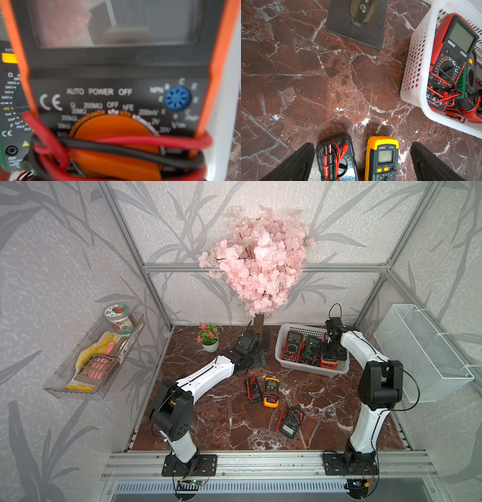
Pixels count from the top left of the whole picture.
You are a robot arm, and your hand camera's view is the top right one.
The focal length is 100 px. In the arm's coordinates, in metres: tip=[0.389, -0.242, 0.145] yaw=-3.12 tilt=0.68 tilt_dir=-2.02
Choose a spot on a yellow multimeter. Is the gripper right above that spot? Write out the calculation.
Yellow multimeter: pixel (382, 156)
Going straight down, the gripper lands at: (341, 123)
Offset right in the picture ≈ 0.081 m
Offset up in the picture ≈ -0.063 m
Picture right, in the arm's axes = (cos(yaw), sin(yaw)) = (cos(-3.12), sin(-3.12)) = (-1.000, -0.022)
Picture up, in the arm's axes = (-sin(yaw), cos(yaw)) = (0.022, -1.000)
Move = offset right · picture right + offset up · picture up = 0.081 · (-1.000, -0.022) + (-0.063) · (0.022, -1.000) = (-0.082, 0.061) m
Goal = tip + move = (0.389, -0.242) + (-0.082, 0.061) = (0.307, -0.181) m
Length of the move = √((-0.082)² + 0.061²) = 0.102 m
Lined up (within 0.02 m)? 0.102 ≥ 0.02, so no
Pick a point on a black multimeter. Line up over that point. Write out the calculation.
Black multimeter: pixel (349, 173)
Going straight down, the gripper lands at: (341, 123)
Offset right in the picture ≈ 0.013 m
Offset up in the picture ≈ -0.081 m
Picture right, in the arm's axes = (cos(yaw), sin(yaw)) = (cos(-3.12), sin(-3.12)) = (-1.000, -0.022)
Picture up, in the arm's axes = (-sin(yaw), cos(yaw)) = (0.022, -1.000)
Move = offset right · picture right + offset up · picture up = 0.013 · (-1.000, -0.022) + (-0.081) · (0.022, -1.000) = (-0.015, 0.081) m
Goal = tip + move = (0.389, -0.242) + (-0.015, 0.081) = (0.374, -0.161) m
Length of the move = √((-0.015)² + 0.081²) = 0.082 m
Lined up before the move (within 0.02 m)? 0.082 ≥ 0.02, so no
